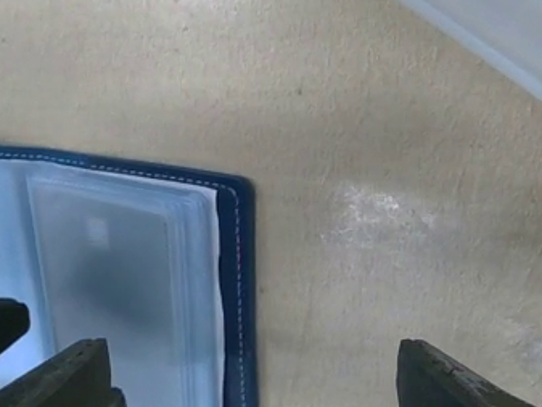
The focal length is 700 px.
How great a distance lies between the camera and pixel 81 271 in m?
0.230

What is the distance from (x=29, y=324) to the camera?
226 mm

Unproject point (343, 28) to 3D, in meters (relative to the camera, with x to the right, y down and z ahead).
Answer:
(0.018, -0.043, 0.177)

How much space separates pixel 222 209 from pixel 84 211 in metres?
0.048

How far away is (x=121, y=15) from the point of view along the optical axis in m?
0.204

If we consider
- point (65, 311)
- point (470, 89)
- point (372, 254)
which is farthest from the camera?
point (65, 311)

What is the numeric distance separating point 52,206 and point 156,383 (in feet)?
0.223

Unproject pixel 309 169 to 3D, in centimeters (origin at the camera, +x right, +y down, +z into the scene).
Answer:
(1.0, -0.9, 19.3)

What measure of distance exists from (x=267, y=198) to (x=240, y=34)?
0.152 feet

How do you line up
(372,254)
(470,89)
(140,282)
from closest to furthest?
(470,89), (372,254), (140,282)

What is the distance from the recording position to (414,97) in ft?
0.573

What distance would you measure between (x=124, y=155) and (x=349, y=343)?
0.298 ft

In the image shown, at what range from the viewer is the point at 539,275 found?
17.5 cm

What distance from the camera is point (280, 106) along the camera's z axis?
0.628 ft

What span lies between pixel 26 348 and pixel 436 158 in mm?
165

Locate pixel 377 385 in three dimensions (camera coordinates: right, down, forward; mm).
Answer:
(31, 54, 206)

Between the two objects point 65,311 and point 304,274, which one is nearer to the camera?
point 304,274

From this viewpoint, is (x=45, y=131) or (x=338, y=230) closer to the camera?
(x=338, y=230)

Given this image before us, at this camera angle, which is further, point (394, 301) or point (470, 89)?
point (394, 301)

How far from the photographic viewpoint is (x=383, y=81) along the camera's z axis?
17.6 cm

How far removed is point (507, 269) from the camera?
6.99 inches

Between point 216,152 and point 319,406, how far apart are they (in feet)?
0.283

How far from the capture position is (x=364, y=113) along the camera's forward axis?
18.1cm
